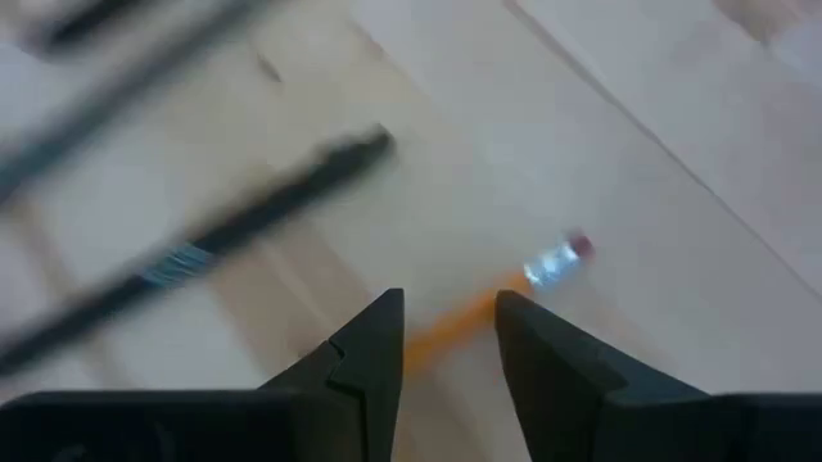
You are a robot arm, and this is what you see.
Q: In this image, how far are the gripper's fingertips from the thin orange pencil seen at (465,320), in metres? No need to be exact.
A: 0.01 metres
